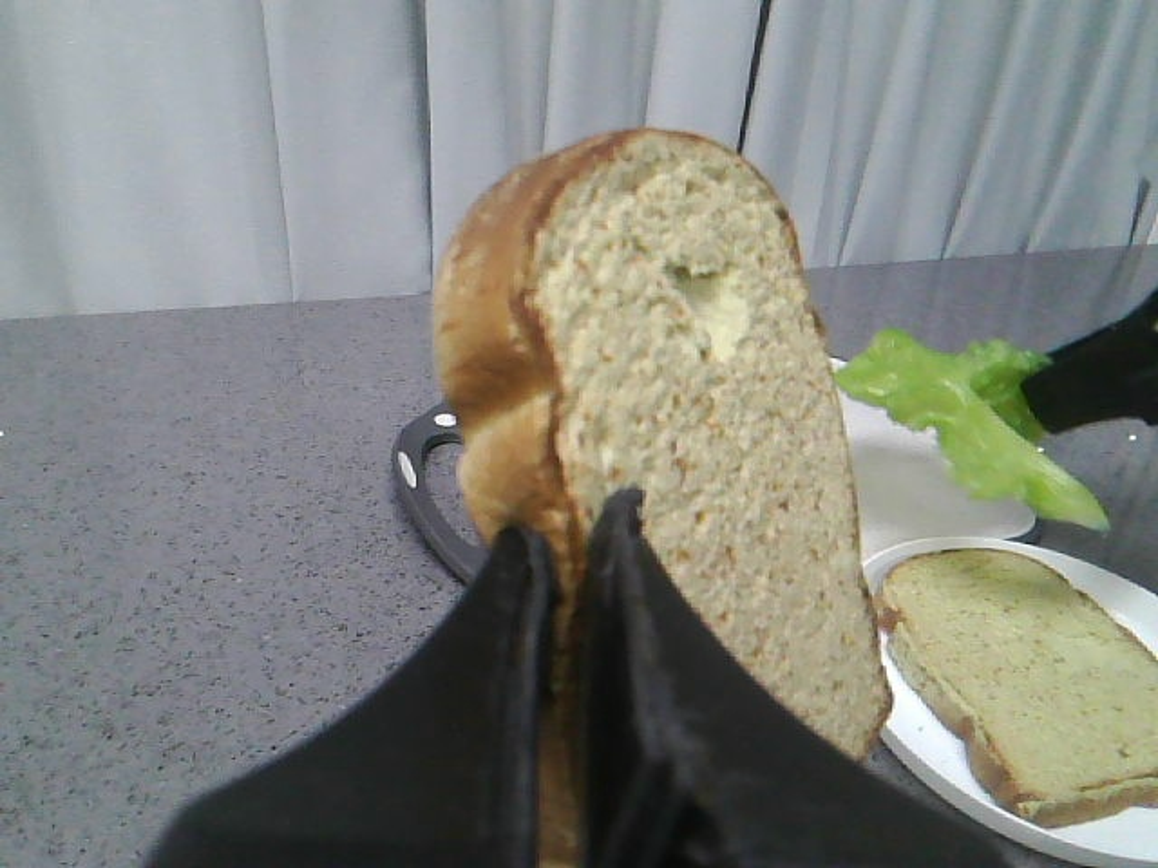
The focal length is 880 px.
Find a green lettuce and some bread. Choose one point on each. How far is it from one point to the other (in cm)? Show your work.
Green lettuce: pixel (963, 396), depth ≈ 43.8 cm
Bread: pixel (1015, 659), depth ≈ 39.0 cm
Difference in the image plane ≈ 11.4 cm
Depth difference = 43.8 - 39.0 = 4.8 cm
Total distance = sqrt(difference in the image plane^2 + depth difference^2) = sqrt(11.4^2 + 4.8^2) = 12.4 cm
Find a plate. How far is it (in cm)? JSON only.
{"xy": [1079, 839], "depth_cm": 33.0}
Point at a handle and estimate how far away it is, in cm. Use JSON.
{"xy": [436, 429], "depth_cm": 55.4}
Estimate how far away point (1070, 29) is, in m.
0.85
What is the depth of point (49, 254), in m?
0.67
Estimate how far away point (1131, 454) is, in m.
0.60
